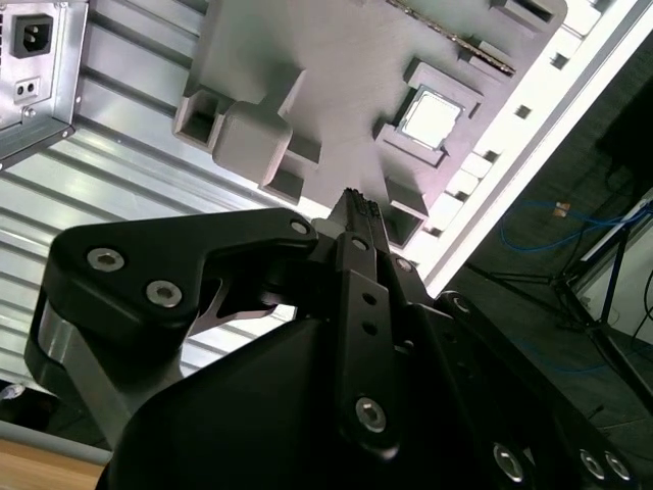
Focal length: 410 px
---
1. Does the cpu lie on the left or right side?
right
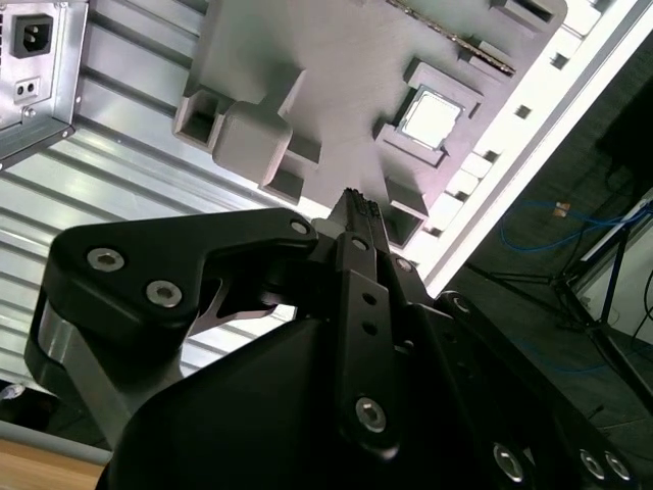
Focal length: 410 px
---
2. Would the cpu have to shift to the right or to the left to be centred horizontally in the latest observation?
left
